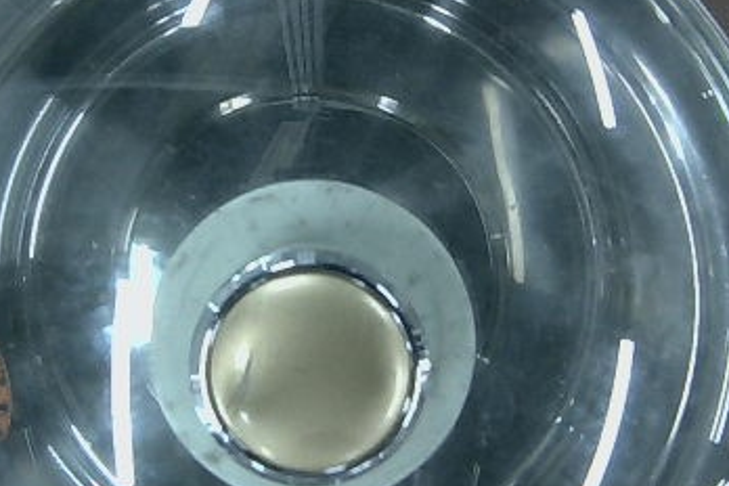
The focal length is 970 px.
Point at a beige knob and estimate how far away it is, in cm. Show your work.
Pixel: (311, 371)
Opposite edges: (230, 304), (387, 439)
Span in pixels = √((387 − 230)² + (439 − 304)²) = 207 px
Physical span ≈ 3.8 cm
Distance from the camera = focal length × physical span / span in pixels = 970 × 3.8 / 207 = 17.8 cm
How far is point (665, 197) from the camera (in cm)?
26.1
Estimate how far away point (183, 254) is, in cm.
20.4
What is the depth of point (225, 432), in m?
0.18
